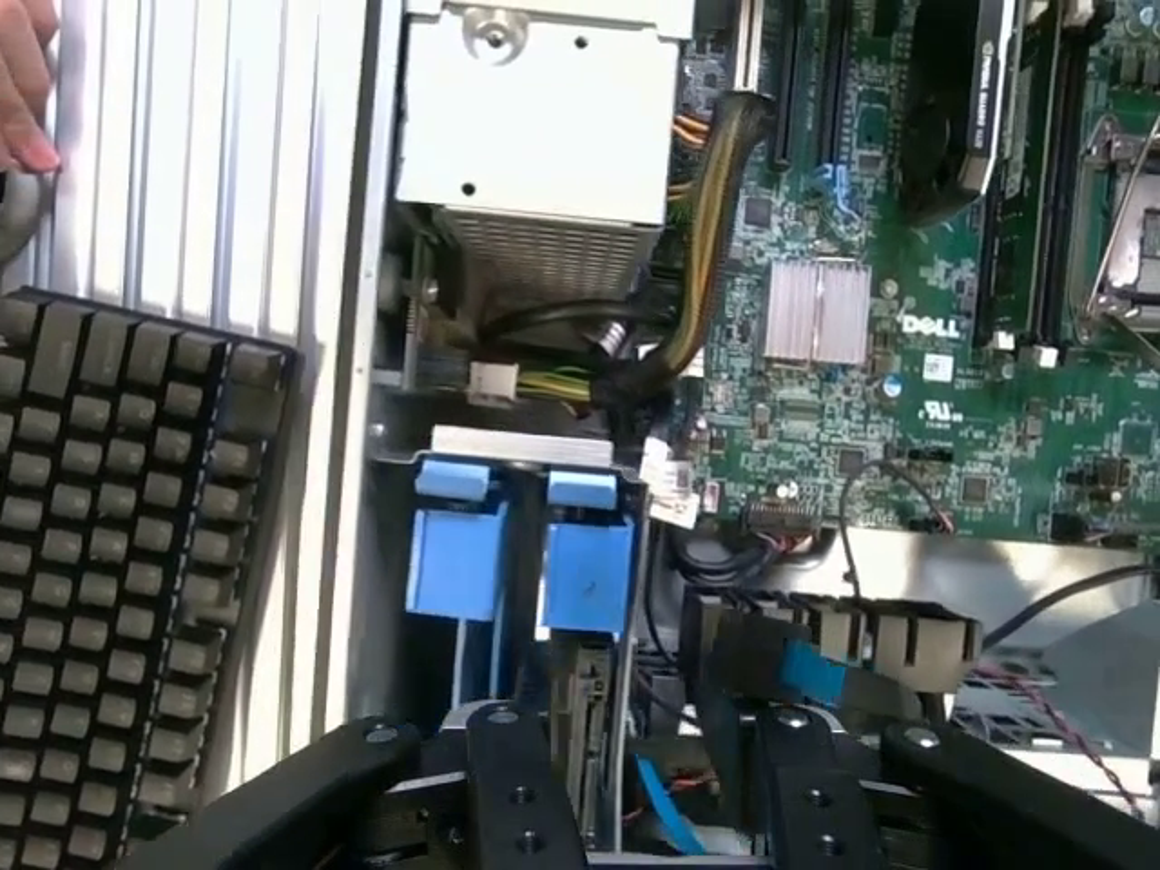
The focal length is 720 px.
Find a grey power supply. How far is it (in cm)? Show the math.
Location: (535, 109)
Edge pixels: (401, 146), (665, 160)
Span in the image = sqrt((665 - 401)^2 + (160 - 146)^2) = 264 px
Real span: about 6.2 cm
Distance from the camera = focal length * real span / span in the image = 720 * 6.2 / 264 = 16.9 cm
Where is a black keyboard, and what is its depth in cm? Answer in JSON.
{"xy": [109, 599], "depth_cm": 30.0}
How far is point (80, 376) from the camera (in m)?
0.30
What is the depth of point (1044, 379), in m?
0.32
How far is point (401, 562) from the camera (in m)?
0.21
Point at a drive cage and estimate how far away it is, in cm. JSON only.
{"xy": [526, 444], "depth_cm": 17.7}
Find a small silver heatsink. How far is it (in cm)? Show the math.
Location: (816, 309)
Edge pixels: (814, 361), (820, 260)
Span in the image = sqrt((820 - 814)^2 + (361 - 260)^2) = 101 px
Real span: about 4.4 cm
Distance from the camera = focal length * real span / span in the image = 720 * 4.4 / 101 = 31.4 cm
